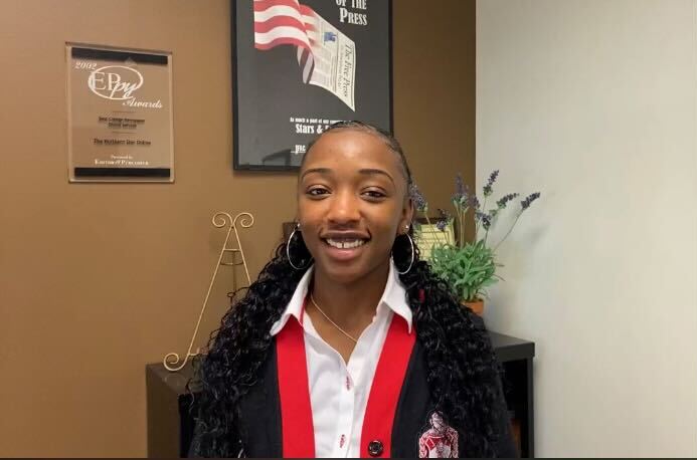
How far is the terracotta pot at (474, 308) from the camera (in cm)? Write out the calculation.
Endpoints: (462, 302), (484, 302)
Physical size ≈ 6.9 cm
Apparent size = 484 - 462 = 22 px
Focal length ≈ 640 px
Depth = focal length · physical size / apparent size = 640 · 6.9 / 22 = 200.7 cm
